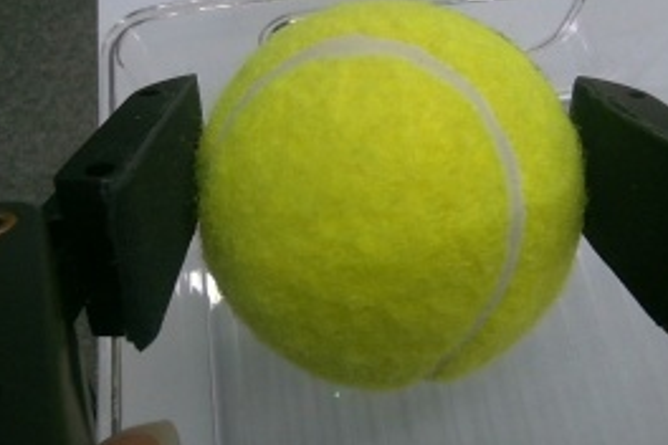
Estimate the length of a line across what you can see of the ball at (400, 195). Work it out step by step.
Actual size ≈ 6.7 cm
Edges: (201, 195), (585, 195)
Apparent size = 585 - 201 = 384 px
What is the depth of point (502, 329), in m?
0.090
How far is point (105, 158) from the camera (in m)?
0.079
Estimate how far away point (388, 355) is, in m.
0.088
